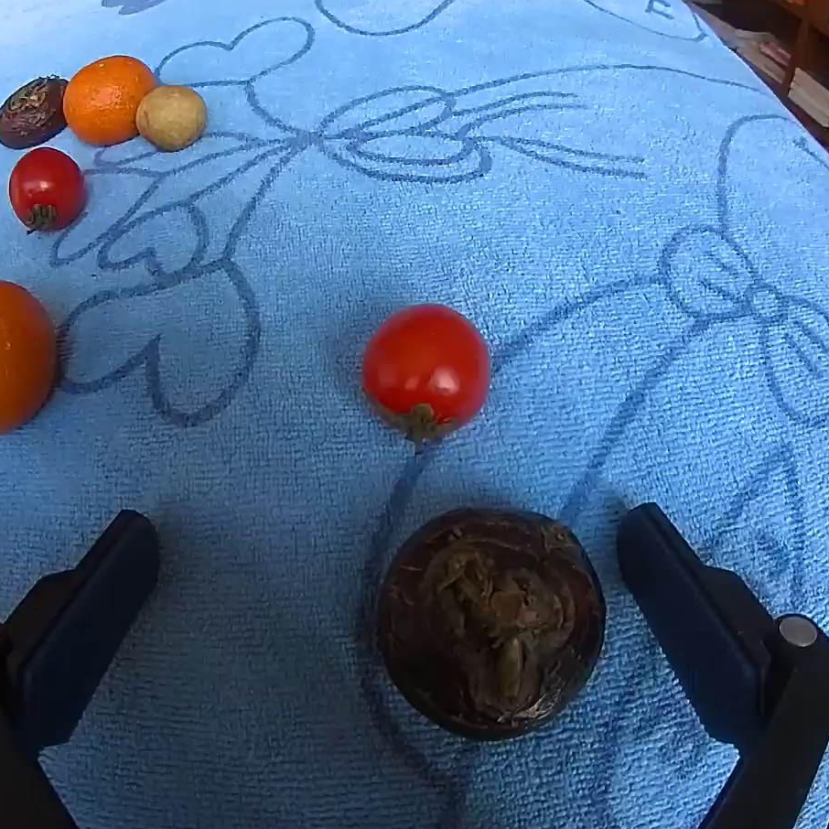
the shiny red tomato at x=425, y=372 span across	26 millimetres
